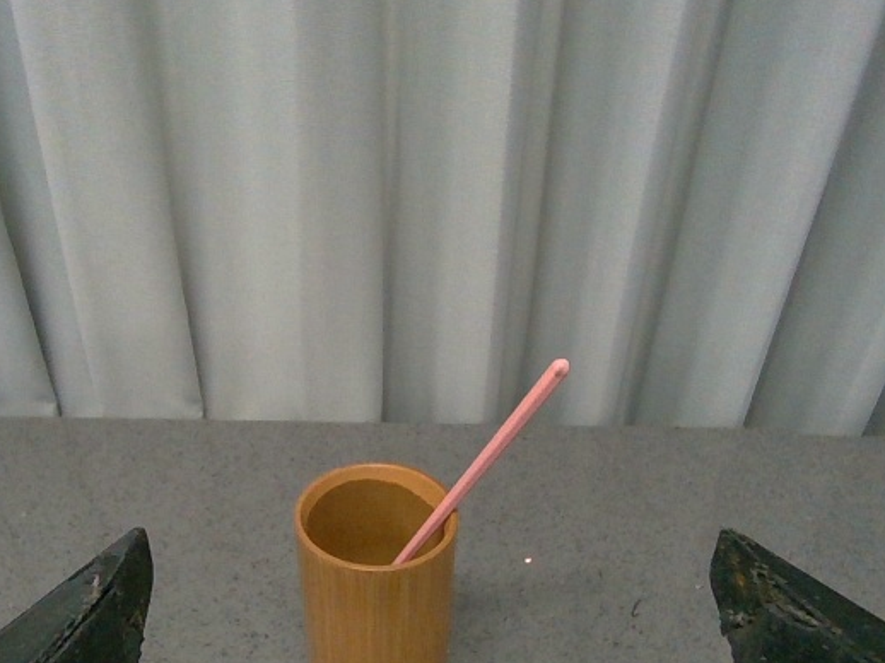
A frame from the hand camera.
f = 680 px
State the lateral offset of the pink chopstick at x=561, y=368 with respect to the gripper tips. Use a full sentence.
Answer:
The side-to-side move that centers the gripper on the pink chopstick at x=561, y=368 is 7.8 centimetres right.
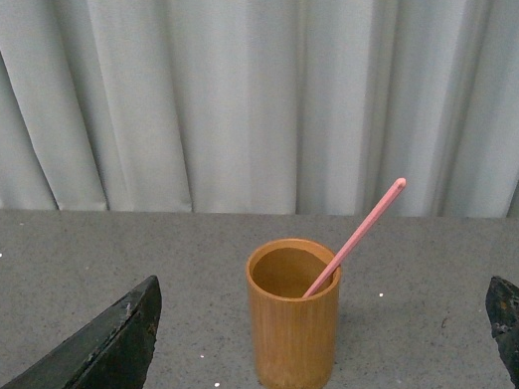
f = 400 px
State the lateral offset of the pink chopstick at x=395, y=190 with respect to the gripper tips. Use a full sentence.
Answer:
The side-to-side move that centers the gripper on the pink chopstick at x=395, y=190 is 7.6 centimetres right.
